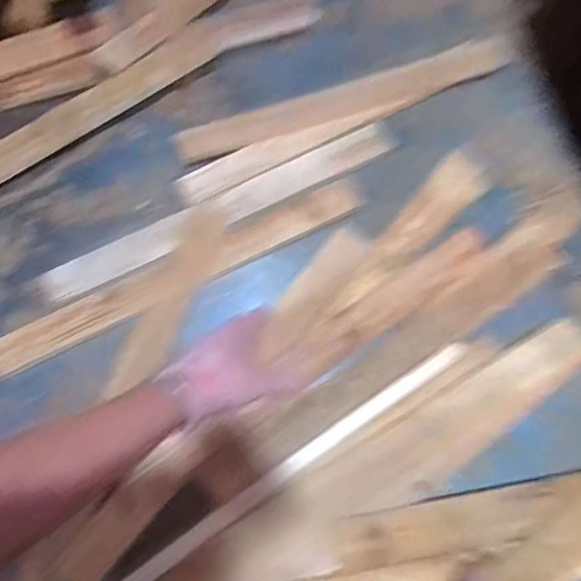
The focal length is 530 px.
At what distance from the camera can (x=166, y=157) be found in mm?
751

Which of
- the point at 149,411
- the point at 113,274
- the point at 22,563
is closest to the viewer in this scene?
the point at 149,411

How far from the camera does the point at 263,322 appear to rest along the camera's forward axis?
61.9cm

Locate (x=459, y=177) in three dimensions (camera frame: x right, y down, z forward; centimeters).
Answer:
(22.2, -14.8, 70.6)

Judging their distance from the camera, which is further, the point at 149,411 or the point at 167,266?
the point at 167,266

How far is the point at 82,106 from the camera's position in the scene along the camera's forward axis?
770 mm

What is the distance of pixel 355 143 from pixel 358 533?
51.3 cm

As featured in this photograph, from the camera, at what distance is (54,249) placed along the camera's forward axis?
710 millimetres

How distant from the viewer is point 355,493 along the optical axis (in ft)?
1.827

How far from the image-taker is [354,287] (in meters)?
0.647

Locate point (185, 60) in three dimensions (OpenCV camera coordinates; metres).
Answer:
(-0.158, -0.344, 0.804)

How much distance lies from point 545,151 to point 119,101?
24.38 inches

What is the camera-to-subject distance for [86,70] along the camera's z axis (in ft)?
2.718

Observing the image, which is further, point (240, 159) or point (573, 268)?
point (240, 159)

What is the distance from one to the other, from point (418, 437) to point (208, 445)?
8.91 inches

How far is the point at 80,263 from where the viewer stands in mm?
685

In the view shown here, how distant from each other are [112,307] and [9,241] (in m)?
0.195

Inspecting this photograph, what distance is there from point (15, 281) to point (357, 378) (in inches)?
18.10

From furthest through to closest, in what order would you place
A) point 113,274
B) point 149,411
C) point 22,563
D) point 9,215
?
point 9,215
point 113,274
point 22,563
point 149,411

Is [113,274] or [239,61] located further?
[239,61]

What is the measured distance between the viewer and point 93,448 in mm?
426

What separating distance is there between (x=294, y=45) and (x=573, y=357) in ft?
1.993

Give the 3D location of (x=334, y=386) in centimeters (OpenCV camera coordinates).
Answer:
(5.0, 10.9, 60.4)
